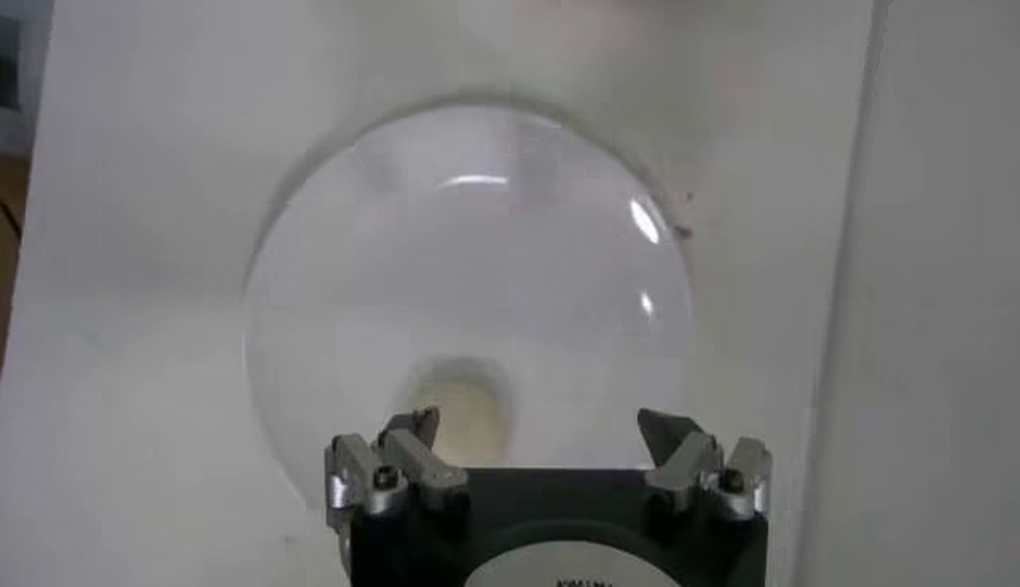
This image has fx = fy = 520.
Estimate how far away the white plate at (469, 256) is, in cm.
38.8
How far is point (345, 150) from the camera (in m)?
0.370
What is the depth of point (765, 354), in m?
0.455
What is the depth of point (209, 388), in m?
0.357
